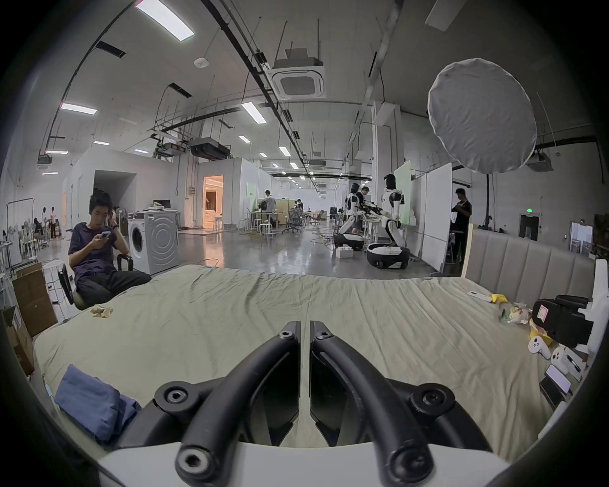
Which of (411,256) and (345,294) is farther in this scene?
(411,256)

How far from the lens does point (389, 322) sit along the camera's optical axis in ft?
1.838

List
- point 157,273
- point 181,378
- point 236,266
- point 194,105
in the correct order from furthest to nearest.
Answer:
point 194,105
point 236,266
point 157,273
point 181,378

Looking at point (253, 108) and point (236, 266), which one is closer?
point (236, 266)

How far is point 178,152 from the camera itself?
5488mm

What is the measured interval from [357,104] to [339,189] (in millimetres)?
3455

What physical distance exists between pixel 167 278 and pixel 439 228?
3429 millimetres

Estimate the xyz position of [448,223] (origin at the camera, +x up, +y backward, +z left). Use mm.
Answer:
(312, -2162, -2160)

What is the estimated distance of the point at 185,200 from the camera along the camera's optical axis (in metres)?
6.029

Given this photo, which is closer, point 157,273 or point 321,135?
point 157,273

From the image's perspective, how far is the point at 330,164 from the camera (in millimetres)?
7512

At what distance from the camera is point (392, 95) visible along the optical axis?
413.0 cm

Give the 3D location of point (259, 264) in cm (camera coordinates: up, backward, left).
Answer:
(-34.1, -301.6, 77.2)

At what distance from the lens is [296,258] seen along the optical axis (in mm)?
3422

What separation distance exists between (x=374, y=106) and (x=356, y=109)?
0.664m

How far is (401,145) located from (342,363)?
7.007 m

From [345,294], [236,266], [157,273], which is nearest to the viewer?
[345,294]

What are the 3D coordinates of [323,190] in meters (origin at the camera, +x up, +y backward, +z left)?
(2.193, -7.153, -0.759)

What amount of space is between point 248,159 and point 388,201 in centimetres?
687.5

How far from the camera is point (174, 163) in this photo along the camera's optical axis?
18.973 ft

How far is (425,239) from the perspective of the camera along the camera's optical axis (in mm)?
2963

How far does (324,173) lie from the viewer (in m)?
7.506

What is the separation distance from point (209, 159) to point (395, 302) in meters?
8.238
